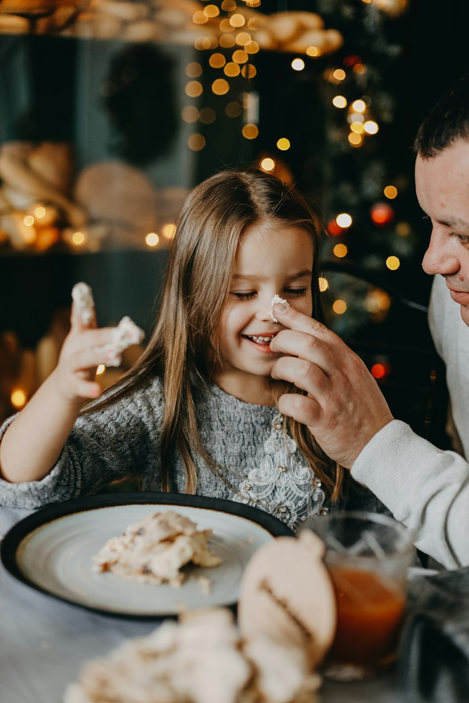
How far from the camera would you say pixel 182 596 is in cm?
69

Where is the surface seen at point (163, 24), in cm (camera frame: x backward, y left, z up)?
(-271, 31, 142)

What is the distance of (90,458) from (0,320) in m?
1.66

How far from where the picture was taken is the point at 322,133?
3334mm

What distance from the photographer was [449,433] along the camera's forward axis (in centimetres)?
179

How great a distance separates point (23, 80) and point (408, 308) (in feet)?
6.82

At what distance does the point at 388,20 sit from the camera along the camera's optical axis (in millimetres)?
3119

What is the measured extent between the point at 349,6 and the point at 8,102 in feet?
5.74

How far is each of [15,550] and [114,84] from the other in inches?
91.9

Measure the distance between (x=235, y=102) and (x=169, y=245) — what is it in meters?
1.80

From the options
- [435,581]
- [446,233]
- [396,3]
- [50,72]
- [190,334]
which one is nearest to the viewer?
[435,581]

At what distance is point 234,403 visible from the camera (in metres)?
1.37

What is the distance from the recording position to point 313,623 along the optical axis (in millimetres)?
554

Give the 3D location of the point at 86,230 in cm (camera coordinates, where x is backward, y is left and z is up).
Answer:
(-266, 63, 51)

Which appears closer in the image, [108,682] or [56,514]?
[108,682]

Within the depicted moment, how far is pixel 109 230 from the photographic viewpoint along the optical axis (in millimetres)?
2723

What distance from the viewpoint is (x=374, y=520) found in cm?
64

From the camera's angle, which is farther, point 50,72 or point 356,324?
point 356,324

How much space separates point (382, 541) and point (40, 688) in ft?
1.16

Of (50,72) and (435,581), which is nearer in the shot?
(435,581)

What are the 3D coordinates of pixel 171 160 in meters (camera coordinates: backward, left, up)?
(-2.88, 0.29, 0.88)

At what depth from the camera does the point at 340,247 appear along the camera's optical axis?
3277mm

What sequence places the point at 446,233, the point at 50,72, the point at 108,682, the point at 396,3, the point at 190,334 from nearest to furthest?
the point at 108,682, the point at 446,233, the point at 190,334, the point at 50,72, the point at 396,3
